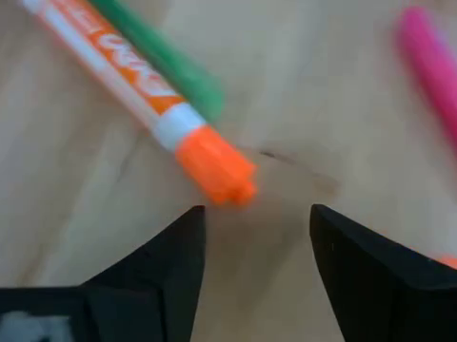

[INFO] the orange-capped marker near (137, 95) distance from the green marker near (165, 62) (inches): 1.2
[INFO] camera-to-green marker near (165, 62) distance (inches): 4.8
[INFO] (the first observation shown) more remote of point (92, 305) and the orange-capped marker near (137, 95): orange-capped marker near (137, 95)
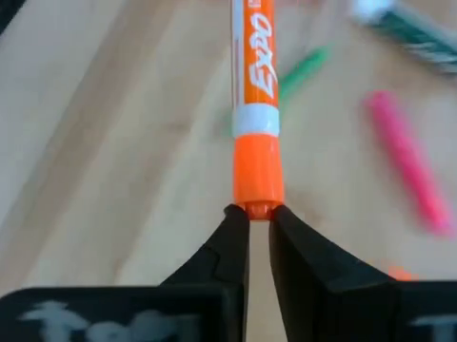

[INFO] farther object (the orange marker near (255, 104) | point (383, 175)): point (383, 175)
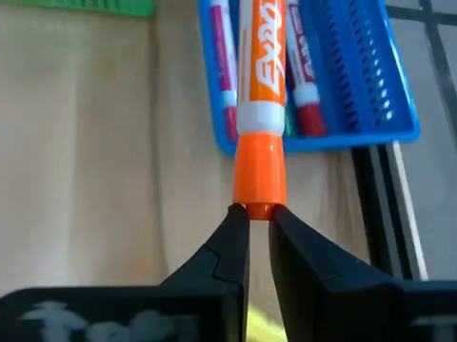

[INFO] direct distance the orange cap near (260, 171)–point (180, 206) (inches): 3.8
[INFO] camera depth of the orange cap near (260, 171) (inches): 3.9
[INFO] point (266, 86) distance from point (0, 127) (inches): 6.3
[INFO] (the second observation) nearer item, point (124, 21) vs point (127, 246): point (127, 246)
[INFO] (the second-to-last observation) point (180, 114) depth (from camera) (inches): 7.2
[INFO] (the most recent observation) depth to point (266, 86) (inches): 4.2
